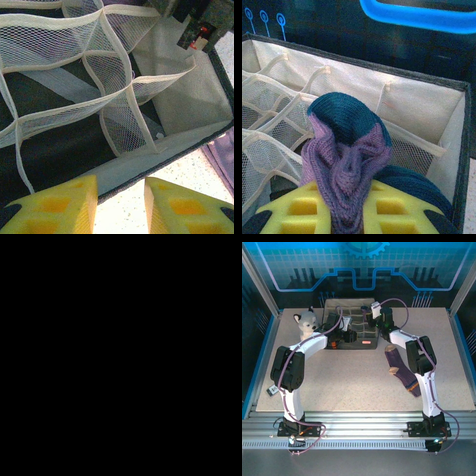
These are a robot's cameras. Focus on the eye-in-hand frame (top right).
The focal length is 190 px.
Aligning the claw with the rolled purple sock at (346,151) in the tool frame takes 0.1cm to the left and 2.0cm up.
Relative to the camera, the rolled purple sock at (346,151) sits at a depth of 8.7cm.
